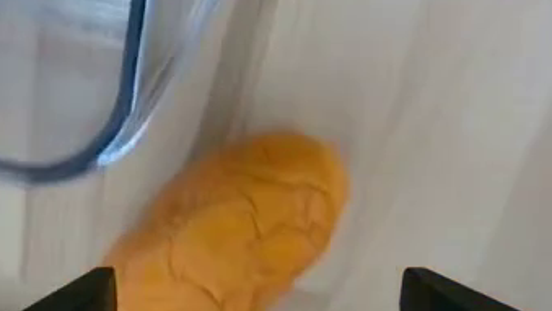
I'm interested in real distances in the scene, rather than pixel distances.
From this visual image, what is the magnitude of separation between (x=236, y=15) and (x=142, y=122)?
48 millimetres

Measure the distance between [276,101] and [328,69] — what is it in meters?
0.020

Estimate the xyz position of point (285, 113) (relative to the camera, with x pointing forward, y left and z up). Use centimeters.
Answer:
(18.2, -0.2, 1.4)

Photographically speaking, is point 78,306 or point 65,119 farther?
point 65,119

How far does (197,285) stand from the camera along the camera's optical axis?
0.495ft

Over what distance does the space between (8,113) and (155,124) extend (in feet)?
0.178

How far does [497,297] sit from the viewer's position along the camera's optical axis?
19.7cm

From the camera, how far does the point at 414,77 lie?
181 mm

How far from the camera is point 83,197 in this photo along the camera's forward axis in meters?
0.187

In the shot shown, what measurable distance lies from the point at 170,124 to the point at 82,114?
0.032 meters

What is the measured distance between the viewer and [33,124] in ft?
0.596

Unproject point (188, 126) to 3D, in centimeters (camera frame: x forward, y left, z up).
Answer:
(18.2, 3.1, 1.0)

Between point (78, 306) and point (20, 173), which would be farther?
point (20, 173)

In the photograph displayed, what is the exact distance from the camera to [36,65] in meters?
0.178

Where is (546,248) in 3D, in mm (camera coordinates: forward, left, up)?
(193, -92, -33)

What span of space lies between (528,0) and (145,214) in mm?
142

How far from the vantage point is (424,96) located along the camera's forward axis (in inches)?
7.18

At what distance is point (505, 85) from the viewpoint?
18.2 centimetres

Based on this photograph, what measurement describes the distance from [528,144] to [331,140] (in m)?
0.064

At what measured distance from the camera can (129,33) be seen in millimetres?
176
